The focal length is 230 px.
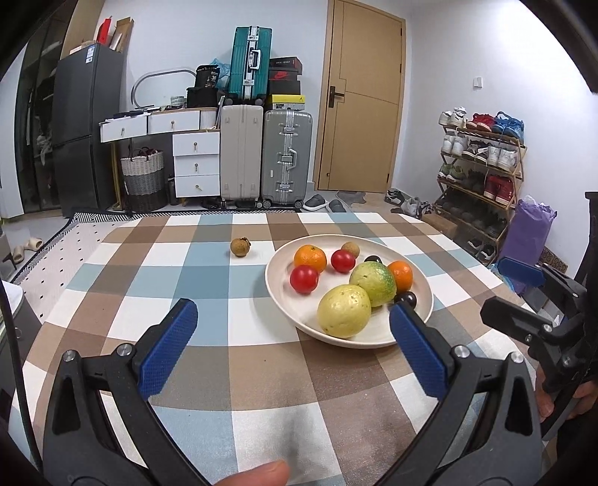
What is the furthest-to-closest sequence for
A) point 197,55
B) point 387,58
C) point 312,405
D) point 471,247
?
point 387,58 > point 197,55 > point 471,247 > point 312,405

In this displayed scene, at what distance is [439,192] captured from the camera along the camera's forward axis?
1743 mm

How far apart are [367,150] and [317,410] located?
2.399 metres

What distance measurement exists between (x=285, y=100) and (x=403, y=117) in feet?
4.569

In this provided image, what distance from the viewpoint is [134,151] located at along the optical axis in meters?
1.627

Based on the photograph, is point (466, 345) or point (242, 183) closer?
point (466, 345)

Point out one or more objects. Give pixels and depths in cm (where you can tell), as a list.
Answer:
- yellow guava (344, 310): 17.8 cm
- cream plate (284, 299)
- shoe rack (482, 180): 113.4 cm
- table (209, 374): 15.5 cm

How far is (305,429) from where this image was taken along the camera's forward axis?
0.120m

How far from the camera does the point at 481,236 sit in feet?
3.701

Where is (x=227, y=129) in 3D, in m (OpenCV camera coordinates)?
(-0.445, -0.709, 1.408)

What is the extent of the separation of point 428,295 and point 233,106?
1553 millimetres

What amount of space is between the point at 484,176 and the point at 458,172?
219 mm

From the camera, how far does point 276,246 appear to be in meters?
0.351

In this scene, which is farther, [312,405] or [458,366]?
[312,405]

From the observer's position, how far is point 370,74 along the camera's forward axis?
1.789 metres

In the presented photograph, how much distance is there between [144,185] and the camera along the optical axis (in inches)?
55.04

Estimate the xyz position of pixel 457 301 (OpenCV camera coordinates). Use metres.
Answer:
(0.227, 0.093, 0.247)

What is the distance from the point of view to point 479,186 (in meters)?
1.136
